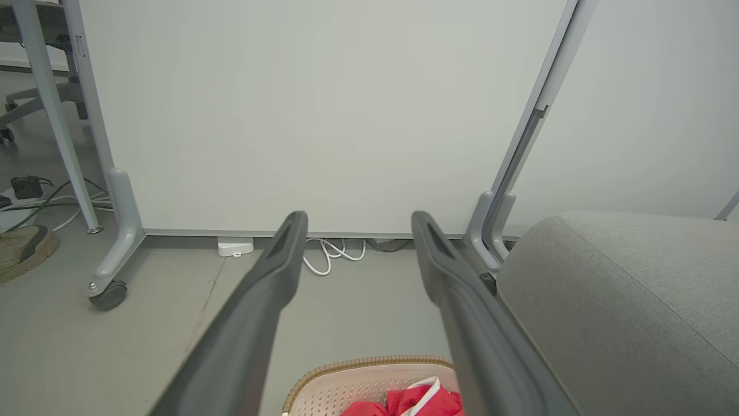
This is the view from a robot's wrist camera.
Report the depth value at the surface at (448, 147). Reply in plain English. 73.1 centimeters, roughly.
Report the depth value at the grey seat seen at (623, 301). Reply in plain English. 39.5 centimeters, roughly.
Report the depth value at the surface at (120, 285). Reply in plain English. 58.2 centimeters, roughly.
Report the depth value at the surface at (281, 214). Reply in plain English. 74.0 centimeters, roughly.
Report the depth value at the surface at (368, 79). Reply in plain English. 60.9 centimeters, roughly.
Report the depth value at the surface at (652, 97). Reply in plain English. 75.0 centimeters, roughly.
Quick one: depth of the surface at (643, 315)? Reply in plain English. Approximately 36.9 centimeters.
